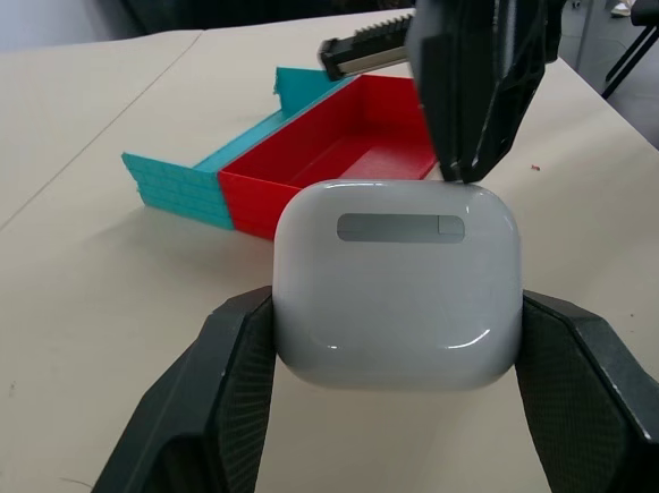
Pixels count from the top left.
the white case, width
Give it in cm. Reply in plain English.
About 5.0 cm, judging by the image.

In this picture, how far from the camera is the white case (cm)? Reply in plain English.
The depth is 8.9 cm.

